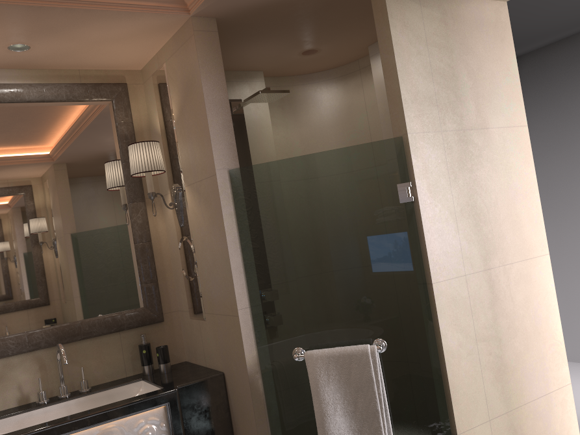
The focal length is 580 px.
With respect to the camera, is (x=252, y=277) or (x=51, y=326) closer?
(x=51, y=326)

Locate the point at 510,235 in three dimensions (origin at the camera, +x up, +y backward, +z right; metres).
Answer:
(-0.08, -2.70, 1.02)

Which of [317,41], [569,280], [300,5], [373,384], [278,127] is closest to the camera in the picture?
[373,384]

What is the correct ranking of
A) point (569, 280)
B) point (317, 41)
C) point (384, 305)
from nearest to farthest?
point (317, 41) < point (569, 280) < point (384, 305)

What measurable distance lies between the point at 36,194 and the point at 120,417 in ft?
3.87

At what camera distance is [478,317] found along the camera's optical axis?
2.53 meters

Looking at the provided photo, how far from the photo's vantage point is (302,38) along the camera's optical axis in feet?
10.3

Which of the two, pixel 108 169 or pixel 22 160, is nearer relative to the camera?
pixel 22 160

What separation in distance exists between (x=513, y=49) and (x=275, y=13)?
46.3 inches

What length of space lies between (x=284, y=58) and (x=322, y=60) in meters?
0.29

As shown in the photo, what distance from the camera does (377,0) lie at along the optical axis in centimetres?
247

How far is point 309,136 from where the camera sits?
12.7 ft

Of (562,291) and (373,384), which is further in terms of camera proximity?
(562,291)

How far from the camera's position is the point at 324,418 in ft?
7.84

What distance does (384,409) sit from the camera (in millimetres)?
2386

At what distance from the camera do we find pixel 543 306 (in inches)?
109

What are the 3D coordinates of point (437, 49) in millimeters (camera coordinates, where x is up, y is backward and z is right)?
(743, -2569, 650)

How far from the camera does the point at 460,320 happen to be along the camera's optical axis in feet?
8.10

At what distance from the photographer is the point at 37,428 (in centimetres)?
227

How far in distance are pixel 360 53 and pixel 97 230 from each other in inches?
75.6

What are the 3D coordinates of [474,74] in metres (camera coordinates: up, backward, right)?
(0.66, -2.68, 0.85)

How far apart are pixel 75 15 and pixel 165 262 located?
1.36 m

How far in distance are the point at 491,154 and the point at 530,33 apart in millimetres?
2175
